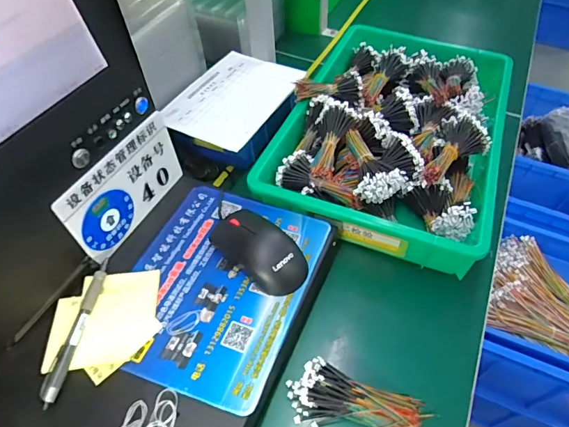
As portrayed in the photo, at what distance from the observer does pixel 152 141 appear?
45.3 cm

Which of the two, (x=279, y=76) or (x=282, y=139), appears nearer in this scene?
(x=282, y=139)

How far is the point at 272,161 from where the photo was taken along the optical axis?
528 mm

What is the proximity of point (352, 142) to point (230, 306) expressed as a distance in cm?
26.1

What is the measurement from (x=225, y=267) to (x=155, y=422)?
0.15 m

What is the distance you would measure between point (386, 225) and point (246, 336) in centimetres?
18.9

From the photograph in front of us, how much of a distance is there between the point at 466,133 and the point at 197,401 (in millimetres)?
424

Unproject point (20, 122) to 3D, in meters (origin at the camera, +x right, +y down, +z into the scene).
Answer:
(-0.207, -0.072, 0.338)

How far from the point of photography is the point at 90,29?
356 millimetres

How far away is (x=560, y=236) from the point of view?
839 mm

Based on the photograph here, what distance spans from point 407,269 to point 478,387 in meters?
0.58

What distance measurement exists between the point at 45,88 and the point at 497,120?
0.53 m

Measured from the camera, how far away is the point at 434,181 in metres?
0.47

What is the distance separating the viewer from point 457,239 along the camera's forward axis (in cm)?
45.9

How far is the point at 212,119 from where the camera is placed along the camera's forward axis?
0.59m

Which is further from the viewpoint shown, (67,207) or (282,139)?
(282,139)

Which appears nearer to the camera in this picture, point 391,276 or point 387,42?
point 391,276

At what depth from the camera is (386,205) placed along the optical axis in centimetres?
48.5

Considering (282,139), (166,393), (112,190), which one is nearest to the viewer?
(166,393)

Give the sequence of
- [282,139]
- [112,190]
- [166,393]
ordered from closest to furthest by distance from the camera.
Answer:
[166,393] < [112,190] < [282,139]

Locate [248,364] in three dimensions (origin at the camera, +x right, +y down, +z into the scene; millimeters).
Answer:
(-31, 137, 366)

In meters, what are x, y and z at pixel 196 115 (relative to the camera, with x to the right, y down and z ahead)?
(-0.127, -0.144, 0.595)

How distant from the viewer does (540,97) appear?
1080 mm
